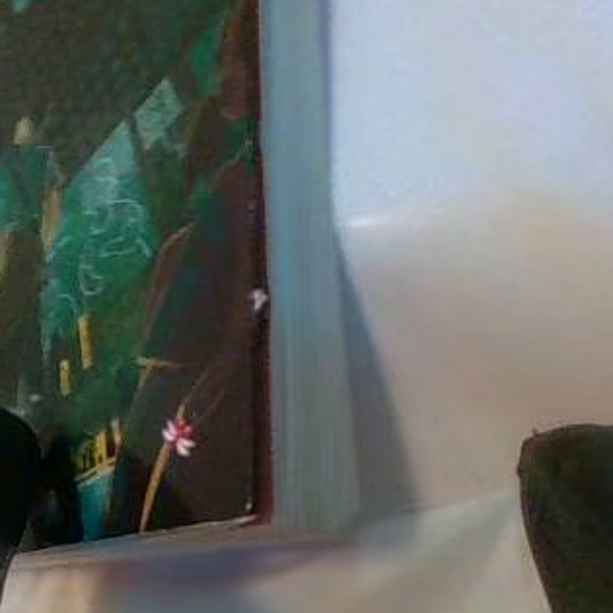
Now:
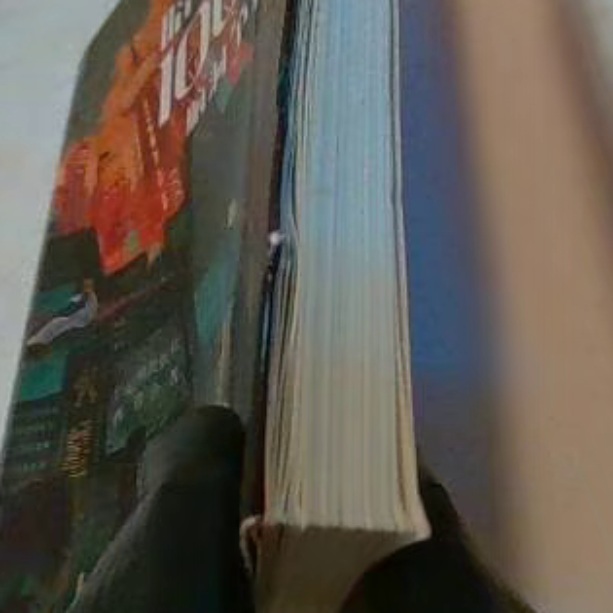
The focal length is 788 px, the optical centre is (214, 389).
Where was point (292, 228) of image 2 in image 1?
moved
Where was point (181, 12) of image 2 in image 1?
out of view
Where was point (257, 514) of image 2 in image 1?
on the gripper
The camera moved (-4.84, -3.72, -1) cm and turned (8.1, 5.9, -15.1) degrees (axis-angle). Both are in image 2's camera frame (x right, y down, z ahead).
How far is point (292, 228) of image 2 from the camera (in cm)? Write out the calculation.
Same point in image 1: it moved, so can't triangulate
Estimated depth ~ 9.0 cm
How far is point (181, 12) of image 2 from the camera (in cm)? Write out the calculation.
Same point in image 1: out of view, so can't triangulate
Estimated depth ~ 18.4 cm
